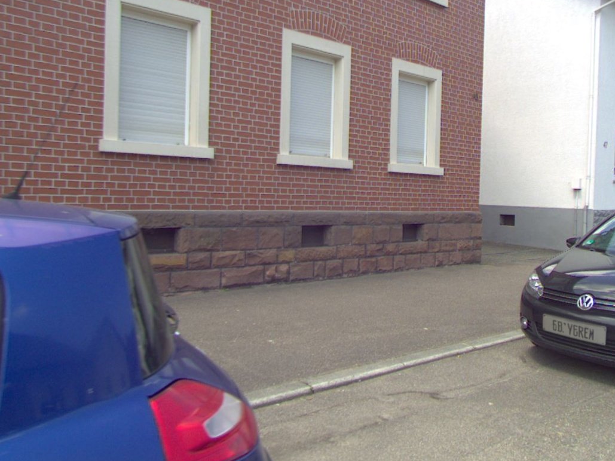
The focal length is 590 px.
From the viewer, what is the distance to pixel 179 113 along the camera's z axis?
295 inches

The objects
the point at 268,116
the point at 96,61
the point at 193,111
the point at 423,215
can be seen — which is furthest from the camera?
the point at 423,215

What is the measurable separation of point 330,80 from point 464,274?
3.78 m

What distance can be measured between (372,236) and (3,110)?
18.3ft

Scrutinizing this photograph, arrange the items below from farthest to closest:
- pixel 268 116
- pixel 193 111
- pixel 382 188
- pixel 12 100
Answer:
pixel 382 188 > pixel 268 116 > pixel 193 111 > pixel 12 100

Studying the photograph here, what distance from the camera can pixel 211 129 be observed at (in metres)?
7.62

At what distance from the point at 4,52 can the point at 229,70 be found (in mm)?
2694

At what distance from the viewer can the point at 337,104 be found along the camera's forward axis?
360 inches

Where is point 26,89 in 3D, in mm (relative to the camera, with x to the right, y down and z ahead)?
(-2888, -1401, 6162)

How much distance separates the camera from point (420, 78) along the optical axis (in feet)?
34.3

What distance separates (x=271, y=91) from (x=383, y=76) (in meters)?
2.30

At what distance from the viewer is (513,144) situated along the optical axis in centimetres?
1647

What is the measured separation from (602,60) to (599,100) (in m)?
0.98

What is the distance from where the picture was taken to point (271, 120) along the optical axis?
27.0 ft

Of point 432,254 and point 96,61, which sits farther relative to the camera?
point 432,254

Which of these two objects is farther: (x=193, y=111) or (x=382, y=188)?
(x=382, y=188)

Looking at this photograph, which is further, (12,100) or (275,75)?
(275,75)

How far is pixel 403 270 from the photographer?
10100 mm

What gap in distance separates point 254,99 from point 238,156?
817 millimetres

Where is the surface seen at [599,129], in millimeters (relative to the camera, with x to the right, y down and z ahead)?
(7417, -2460, 14737)

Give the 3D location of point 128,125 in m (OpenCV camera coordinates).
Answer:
(-2.12, -1.20, 7.08)

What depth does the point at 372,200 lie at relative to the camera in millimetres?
9593

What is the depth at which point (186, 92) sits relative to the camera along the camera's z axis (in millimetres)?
7544
